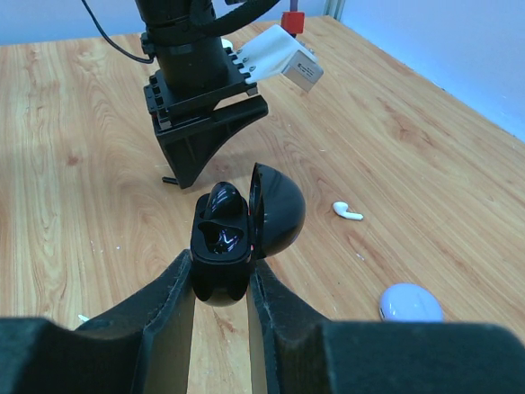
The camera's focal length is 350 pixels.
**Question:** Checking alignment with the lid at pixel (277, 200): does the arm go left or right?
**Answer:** Right

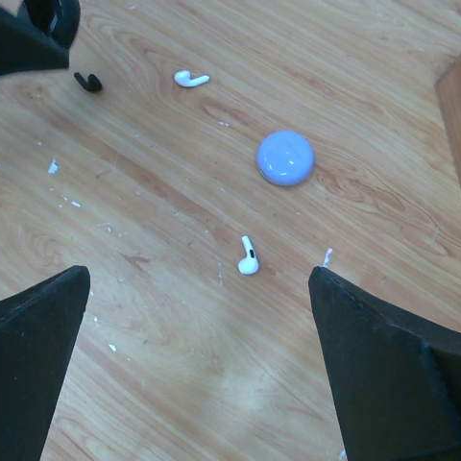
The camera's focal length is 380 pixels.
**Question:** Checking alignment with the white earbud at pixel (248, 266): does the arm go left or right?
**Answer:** Right

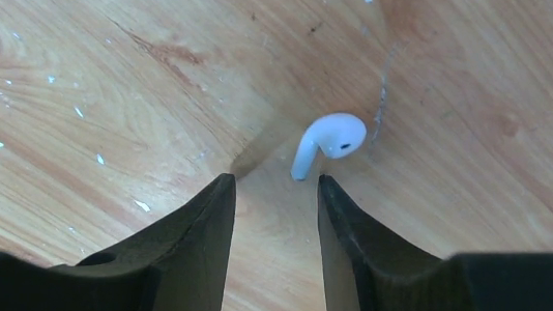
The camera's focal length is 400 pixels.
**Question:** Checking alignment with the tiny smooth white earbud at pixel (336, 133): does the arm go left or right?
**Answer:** Right

